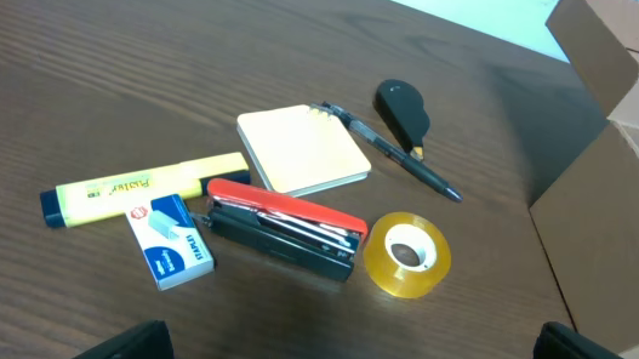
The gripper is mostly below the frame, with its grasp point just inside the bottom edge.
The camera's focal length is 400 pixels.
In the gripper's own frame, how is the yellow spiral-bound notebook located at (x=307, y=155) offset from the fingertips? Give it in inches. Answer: left 1.2in, down 1.0in, forward 8.2in
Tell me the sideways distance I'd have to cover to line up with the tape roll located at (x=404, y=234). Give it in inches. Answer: right 1.5in
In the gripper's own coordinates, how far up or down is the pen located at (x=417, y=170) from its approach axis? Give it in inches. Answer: down 1.8in
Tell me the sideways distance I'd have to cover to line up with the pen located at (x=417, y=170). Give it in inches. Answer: right 2.2in
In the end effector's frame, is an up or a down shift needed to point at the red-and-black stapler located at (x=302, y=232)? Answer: down
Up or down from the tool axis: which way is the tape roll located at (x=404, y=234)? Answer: down
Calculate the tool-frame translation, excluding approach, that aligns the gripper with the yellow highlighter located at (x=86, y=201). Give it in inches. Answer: left 5.8in, down 1.0in
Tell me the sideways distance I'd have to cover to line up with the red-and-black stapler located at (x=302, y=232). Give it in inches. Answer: left 1.1in
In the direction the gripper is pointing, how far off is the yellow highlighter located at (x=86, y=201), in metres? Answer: ~0.128m
